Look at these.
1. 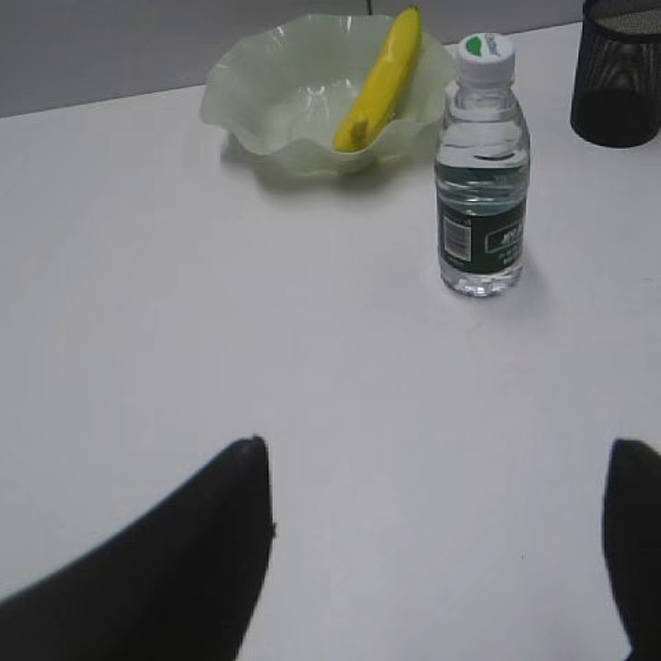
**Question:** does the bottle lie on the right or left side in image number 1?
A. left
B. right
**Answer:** B

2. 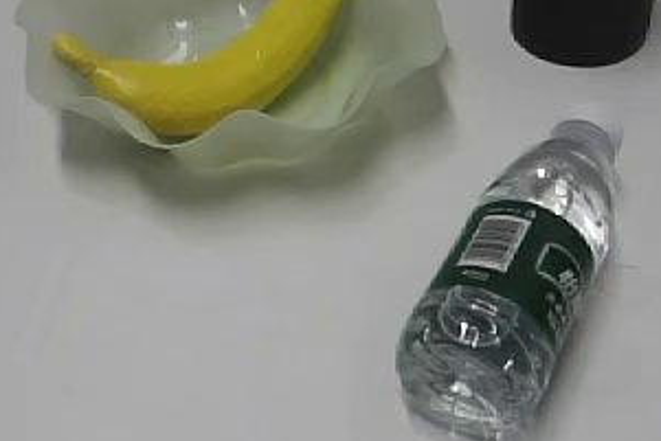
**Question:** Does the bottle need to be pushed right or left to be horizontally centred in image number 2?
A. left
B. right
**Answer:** A

